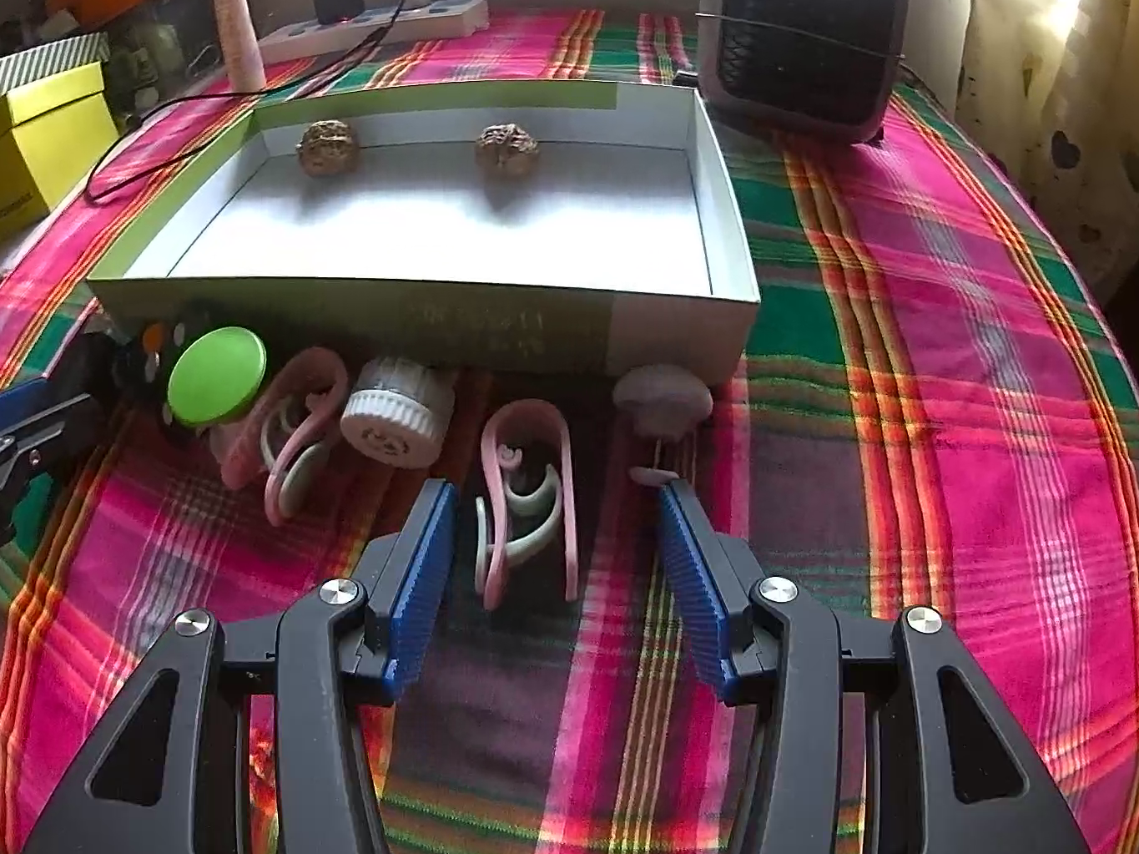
<question>How far is the white ridged wheel seen at 400,407 from where the picture was taken? Give it in centimeters.</question>
<answer>roughly 11.6 centimeters</answer>
<question>If I'm looking through this camera, how far away is the shallow white box seen at 613,260? Give it in centimeters.</question>
<answer>roughly 18.0 centimeters</answer>
<question>How wide does the hand have to open to take the white ridged wheel seen at 400,407? Give it in centimeters.</question>
<answer>roughly 2.5 centimeters</answer>
